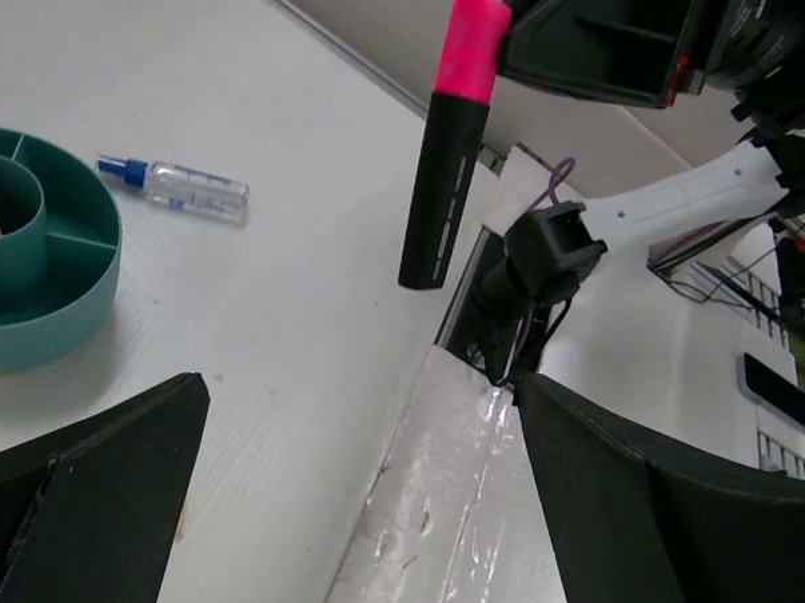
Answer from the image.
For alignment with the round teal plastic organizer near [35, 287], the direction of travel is left.
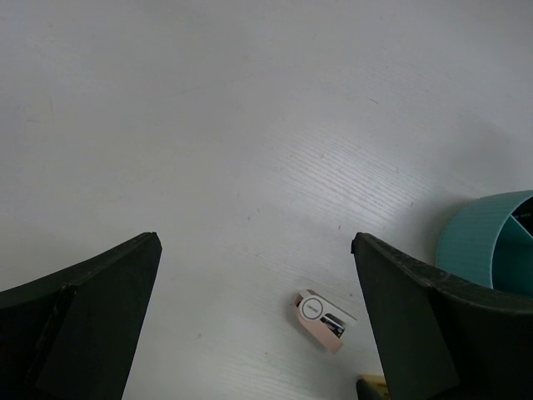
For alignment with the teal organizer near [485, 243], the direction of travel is right.
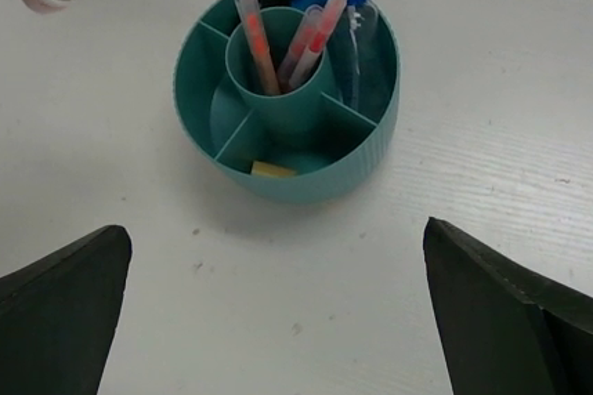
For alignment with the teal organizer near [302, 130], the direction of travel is right.
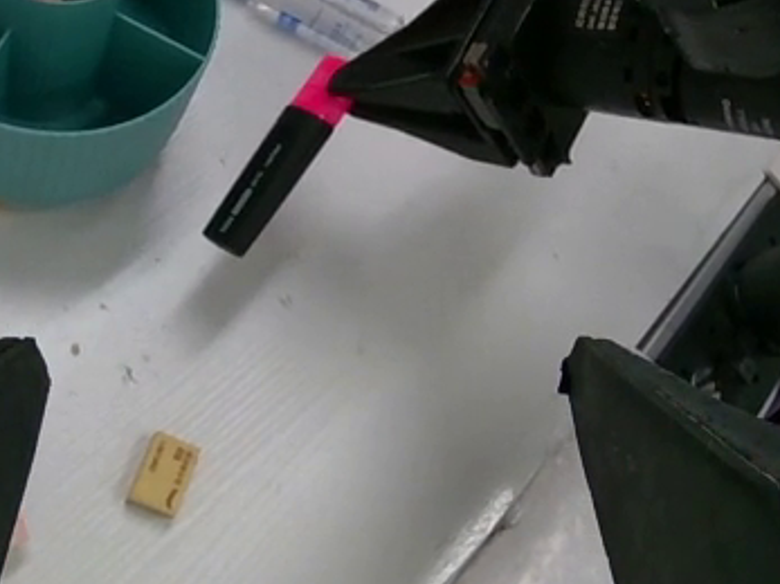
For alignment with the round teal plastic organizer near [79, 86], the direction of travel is left.
